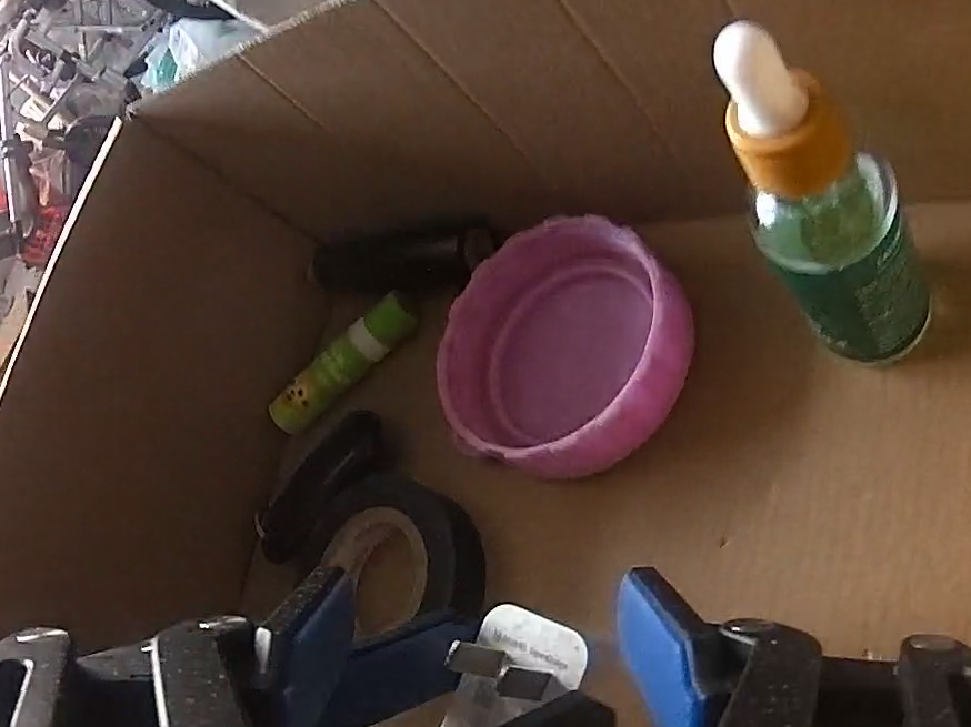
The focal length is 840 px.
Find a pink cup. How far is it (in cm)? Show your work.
Pixel: (567, 347)
Endpoints: (522, 470), (611, 222)
Apparent size = √((611 - 522)² + (470 - 222)²) = 263 px
Actual size ≈ 7.2 cm
Depth = focal length · actual size / apparent size = 840 · 7.2 / 263 = 23.0 cm
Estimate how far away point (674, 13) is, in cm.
16.4
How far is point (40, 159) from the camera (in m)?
1.703
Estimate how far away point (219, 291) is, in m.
0.292
